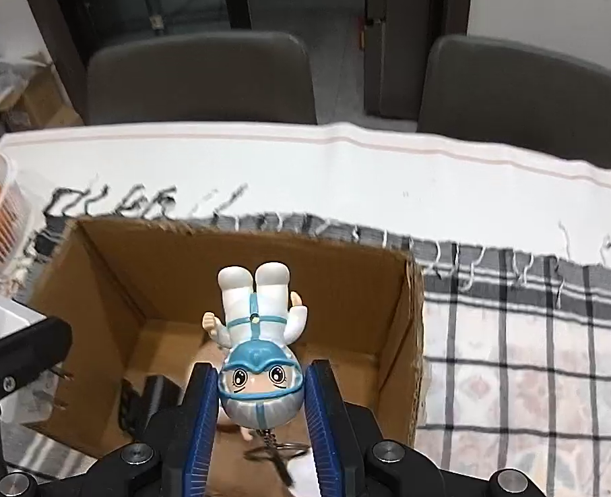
Between point <373, 406> and point <442, 18>, the one closer to the camera is point <373, 406>.
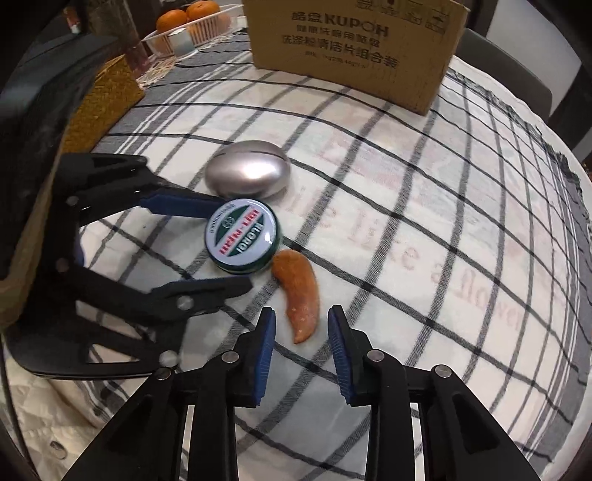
Between point <256, 160> and point <426, 197>, the one closer to the camera is point <256, 160>.
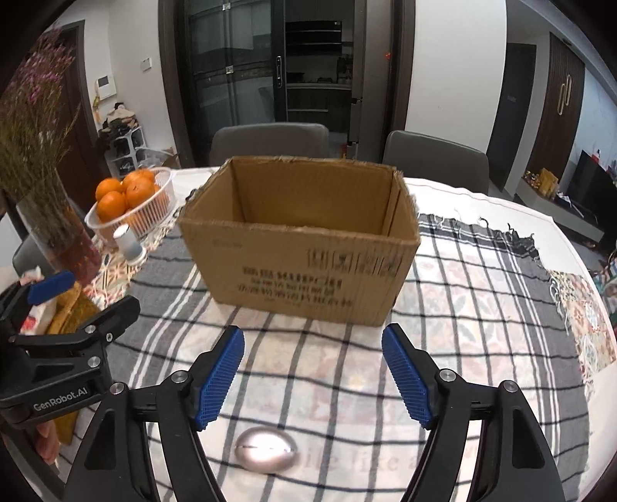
Between point <251, 92> and point <303, 136>, the one closer to the camera is point <303, 136>.
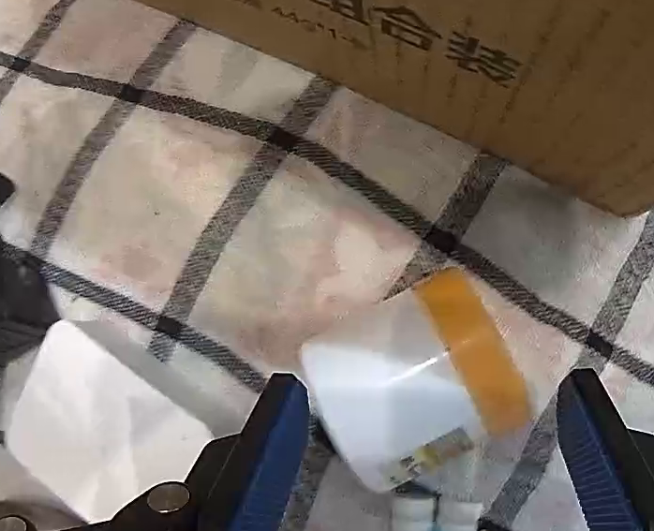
Between point <193, 385> and point <265, 25>, the one closer to the camera is point <265, 25>.
